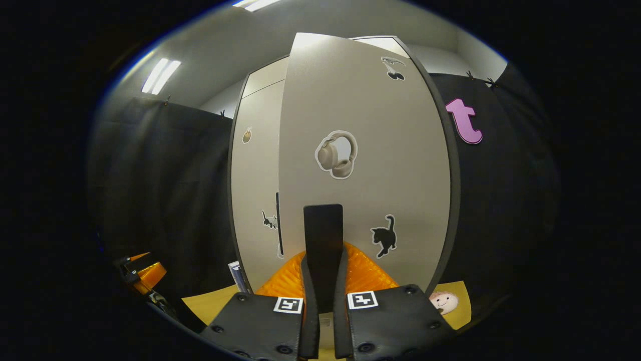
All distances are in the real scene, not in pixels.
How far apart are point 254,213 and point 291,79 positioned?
0.344 m

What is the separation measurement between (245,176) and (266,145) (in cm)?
11.0

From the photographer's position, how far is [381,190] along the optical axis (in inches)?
6.64

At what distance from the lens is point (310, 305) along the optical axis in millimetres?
60

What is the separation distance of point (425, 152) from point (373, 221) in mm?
131

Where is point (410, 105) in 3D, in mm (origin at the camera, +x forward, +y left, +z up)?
(191, -136, 138)

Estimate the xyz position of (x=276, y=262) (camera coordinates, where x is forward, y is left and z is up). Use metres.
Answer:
(0.349, 0.113, -0.224)

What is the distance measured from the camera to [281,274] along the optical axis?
98mm

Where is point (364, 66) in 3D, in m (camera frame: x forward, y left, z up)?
(0.187, -0.070, 0.215)

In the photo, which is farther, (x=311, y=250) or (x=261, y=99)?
(x=261, y=99)

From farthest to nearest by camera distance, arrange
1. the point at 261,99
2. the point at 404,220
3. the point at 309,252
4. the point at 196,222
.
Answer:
the point at 196,222 → the point at 261,99 → the point at 404,220 → the point at 309,252

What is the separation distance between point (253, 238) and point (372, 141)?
38.6cm

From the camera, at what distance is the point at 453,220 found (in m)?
0.183

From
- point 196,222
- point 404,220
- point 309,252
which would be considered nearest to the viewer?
point 309,252

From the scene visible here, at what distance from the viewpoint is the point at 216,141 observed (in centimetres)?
112.9

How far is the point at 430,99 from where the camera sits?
19.9cm

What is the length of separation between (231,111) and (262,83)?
1790mm

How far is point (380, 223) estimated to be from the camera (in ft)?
0.541

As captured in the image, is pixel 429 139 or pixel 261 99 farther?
pixel 261 99

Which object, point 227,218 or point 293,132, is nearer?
point 293,132

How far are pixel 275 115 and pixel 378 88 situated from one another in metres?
0.265

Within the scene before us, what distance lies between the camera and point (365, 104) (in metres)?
0.179

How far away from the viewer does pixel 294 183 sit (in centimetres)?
16.8
